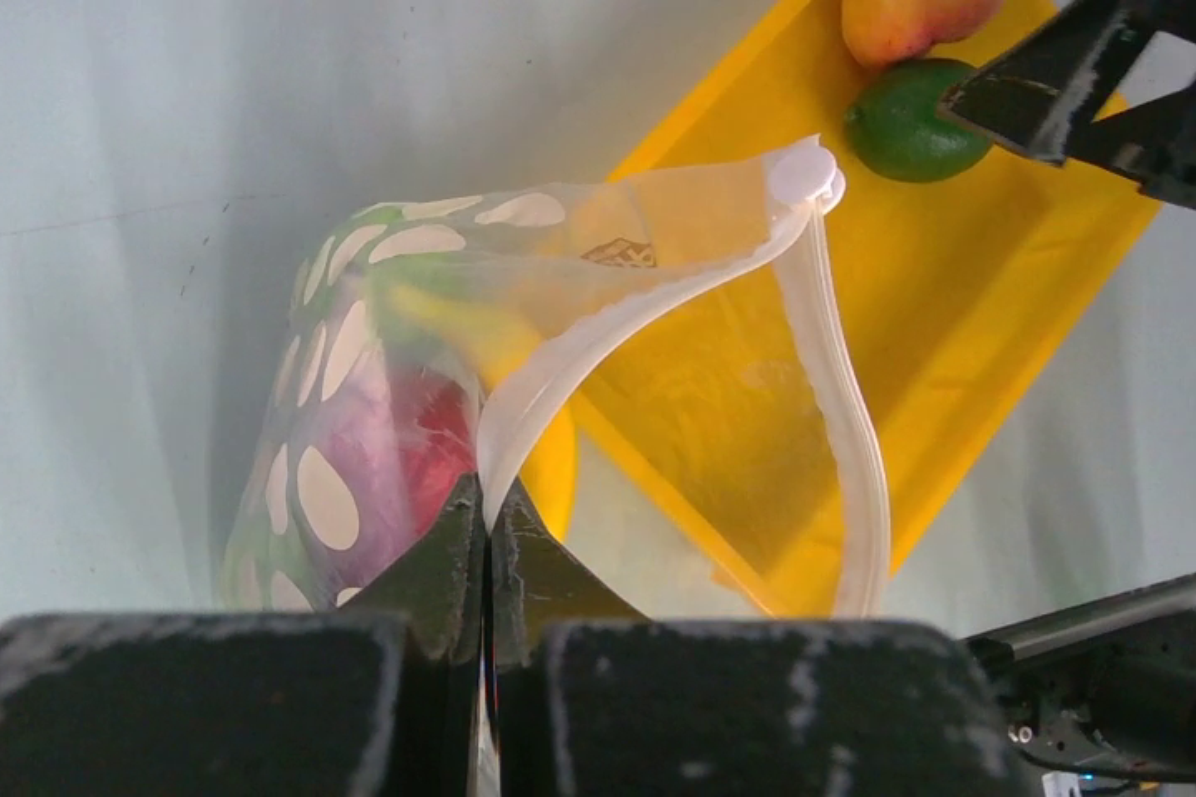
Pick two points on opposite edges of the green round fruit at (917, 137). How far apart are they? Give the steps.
True span ≈ 6.6 cm
Opposite edges: (901, 65), (927, 181)
Span in pixels = √((927 − 901)² + (181 − 65)²) = 119 px
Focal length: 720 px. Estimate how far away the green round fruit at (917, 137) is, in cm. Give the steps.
Depth = focal length × true span / span in pixels = 720 × 6.6 / 119 = 39.9 cm
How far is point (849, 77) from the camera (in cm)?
43.7
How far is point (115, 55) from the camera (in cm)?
33.2
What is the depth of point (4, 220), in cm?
31.8
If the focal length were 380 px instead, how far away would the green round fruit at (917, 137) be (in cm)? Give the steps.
Depth = focal length × true span / span in pixels = 380 × 6.6 / 119 = 21.1 cm
